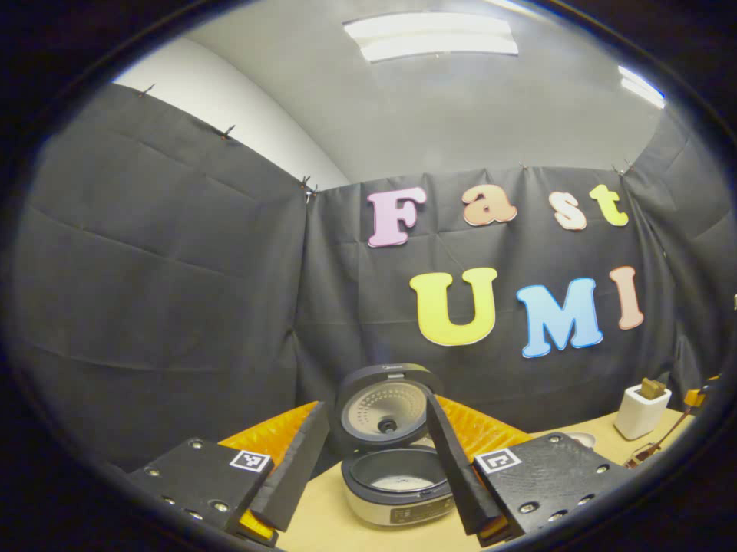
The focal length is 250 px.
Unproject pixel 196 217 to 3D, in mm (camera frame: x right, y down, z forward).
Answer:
(-637, -246, 716)

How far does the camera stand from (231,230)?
34.54 inches

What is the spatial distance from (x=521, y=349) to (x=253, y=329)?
1067 millimetres

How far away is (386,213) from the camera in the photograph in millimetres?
1197

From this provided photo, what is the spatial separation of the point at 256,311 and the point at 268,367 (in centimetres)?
27.1

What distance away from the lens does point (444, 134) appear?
2.17 meters

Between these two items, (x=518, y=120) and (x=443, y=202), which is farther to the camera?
(x=518, y=120)

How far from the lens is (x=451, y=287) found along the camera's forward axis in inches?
37.83

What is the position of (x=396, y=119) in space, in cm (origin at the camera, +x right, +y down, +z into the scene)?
(27.4, -186.2, 205.2)

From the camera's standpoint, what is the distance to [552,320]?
0.77m

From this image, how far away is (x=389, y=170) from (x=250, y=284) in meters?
2.72

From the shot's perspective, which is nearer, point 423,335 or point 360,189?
point 423,335

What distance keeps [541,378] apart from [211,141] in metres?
1.79

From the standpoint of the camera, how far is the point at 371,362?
0.95 meters

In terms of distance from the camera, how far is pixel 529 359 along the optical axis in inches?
29.81

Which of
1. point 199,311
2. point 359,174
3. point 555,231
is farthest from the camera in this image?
point 359,174

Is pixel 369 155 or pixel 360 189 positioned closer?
pixel 360 189

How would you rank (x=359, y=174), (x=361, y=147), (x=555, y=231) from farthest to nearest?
(x=359, y=174), (x=361, y=147), (x=555, y=231)

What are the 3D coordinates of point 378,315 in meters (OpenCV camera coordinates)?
(0.040, 0.189, 1.014)

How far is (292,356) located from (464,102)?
2.72m

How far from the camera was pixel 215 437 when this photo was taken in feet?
1.77

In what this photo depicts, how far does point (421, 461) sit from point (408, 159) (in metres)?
3.16

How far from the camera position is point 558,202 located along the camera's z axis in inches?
35.85
